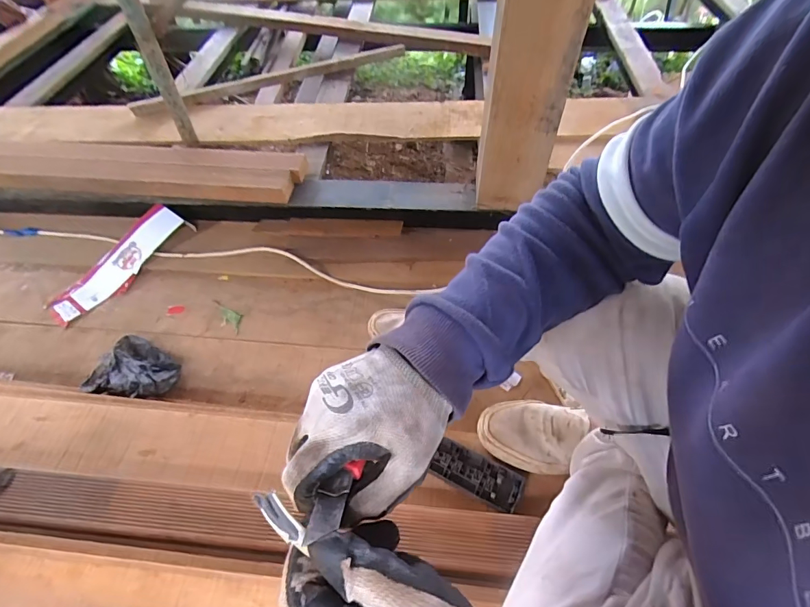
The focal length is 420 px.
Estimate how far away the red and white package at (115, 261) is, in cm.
104.0
